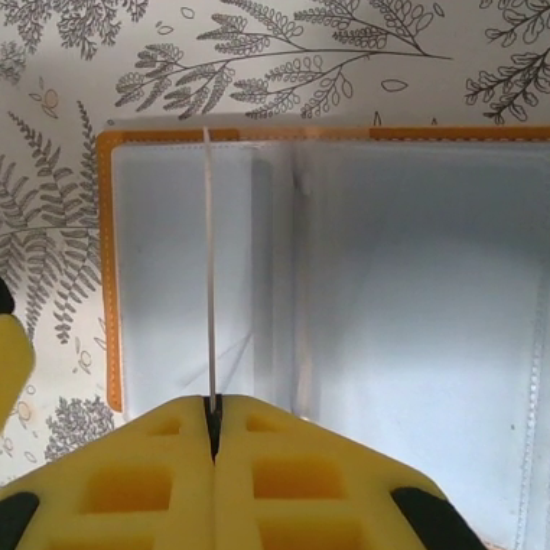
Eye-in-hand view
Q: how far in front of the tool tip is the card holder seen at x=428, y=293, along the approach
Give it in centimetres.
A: Approximately 4.1 centimetres
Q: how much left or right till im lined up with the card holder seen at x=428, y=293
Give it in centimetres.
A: 5.1 centimetres to the right
